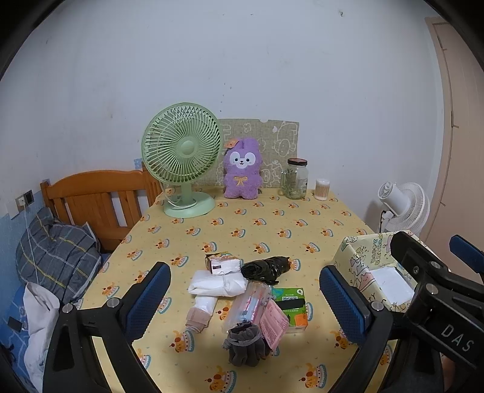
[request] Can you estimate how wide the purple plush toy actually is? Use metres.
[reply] about 0.122 m
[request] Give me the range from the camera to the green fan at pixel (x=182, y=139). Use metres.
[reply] about 0.401 m
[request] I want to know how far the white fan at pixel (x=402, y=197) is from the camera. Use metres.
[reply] about 0.593 m
